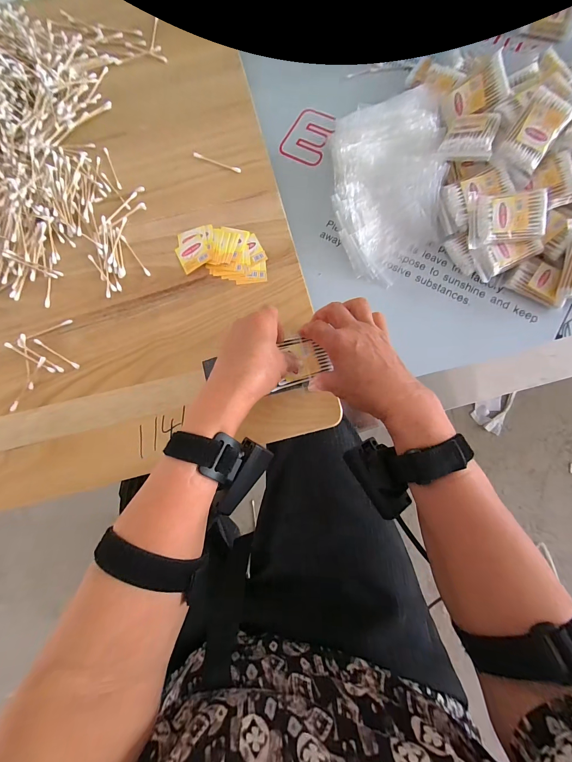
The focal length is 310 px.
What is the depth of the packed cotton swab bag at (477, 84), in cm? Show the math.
Endpoints: (444, 121), (505, 70)
Real size ≈ 10.6 cm
Apparent size = √((505 - 444)² + (121 - 70)²) = 80 px
Distance = focal length · real size / apparent size = 310 · 10.6 / 80 = 41.1 cm
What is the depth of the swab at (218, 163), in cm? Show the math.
Endpoints: (192, 154), (241, 172)
Real size ≈ 7.0 cm
Apparent size = √((241 - 192)² + (172 - 154)²) = 52 px
Distance = focal length · real size / apparent size = 310 · 7.0 / 52 = 41.7 cm
